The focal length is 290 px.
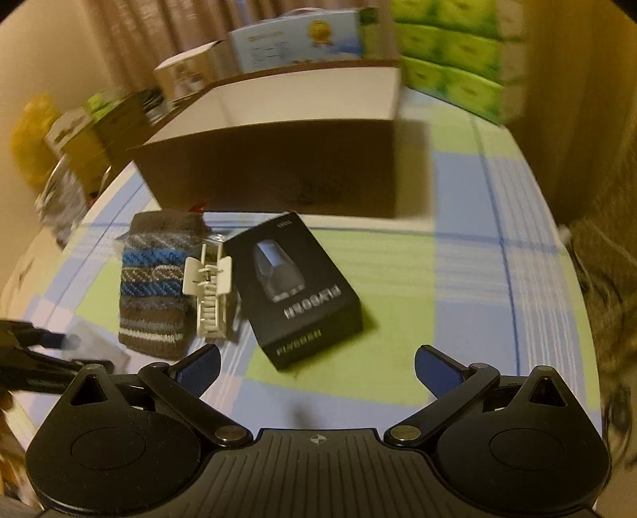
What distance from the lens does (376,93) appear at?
1.350 feet

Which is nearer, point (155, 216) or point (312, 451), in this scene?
point (312, 451)

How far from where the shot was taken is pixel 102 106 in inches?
39.91

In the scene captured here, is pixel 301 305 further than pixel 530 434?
Yes

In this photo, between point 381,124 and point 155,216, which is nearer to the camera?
point 381,124

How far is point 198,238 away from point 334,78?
0.34 m

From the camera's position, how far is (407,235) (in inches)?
11.69

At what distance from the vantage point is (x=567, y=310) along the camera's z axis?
0.21 metres

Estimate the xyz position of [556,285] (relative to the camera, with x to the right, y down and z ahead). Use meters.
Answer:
(0.237, 0.010, 0.226)

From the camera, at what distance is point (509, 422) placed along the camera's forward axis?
0.174 feet

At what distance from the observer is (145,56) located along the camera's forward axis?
1.21 m

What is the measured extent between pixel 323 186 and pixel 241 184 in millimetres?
100

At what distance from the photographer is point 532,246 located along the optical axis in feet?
0.85

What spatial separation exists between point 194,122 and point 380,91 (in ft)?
1.04

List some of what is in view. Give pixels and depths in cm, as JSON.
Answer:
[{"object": "open cardboard box", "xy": [278, 167], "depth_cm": 29.6}, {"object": "clip", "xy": [209, 287], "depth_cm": 24.3}, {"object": "black box", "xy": [302, 287], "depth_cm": 22.6}]

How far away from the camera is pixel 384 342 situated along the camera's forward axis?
0.23m

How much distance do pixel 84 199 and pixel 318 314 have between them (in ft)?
4.26

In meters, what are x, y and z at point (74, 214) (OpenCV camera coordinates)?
(-1.032, -0.259, 0.928)
